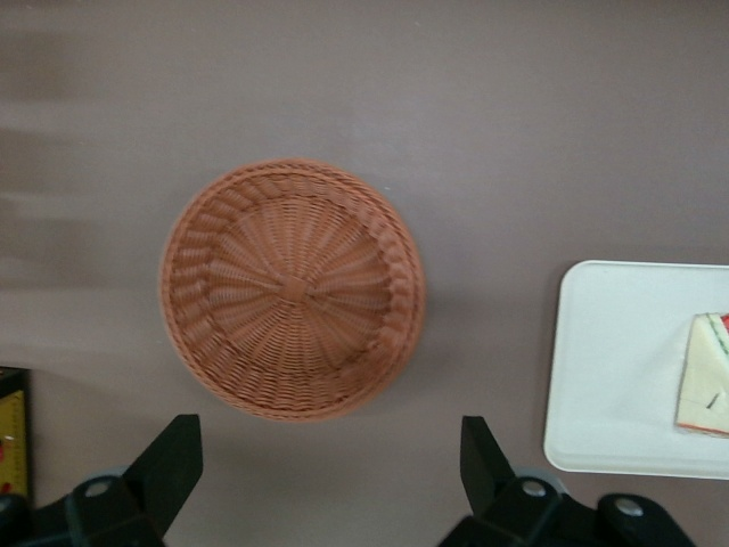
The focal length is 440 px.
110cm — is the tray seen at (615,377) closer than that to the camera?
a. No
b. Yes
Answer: b. Yes
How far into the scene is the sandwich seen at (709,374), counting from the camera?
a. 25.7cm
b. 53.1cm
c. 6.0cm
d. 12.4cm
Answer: b. 53.1cm
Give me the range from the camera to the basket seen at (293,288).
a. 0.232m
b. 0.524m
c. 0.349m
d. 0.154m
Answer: b. 0.524m
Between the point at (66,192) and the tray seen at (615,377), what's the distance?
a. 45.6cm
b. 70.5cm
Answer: b. 70.5cm
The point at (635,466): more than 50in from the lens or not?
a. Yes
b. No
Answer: b. No
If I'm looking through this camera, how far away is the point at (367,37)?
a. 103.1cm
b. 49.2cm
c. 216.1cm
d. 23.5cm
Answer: b. 49.2cm
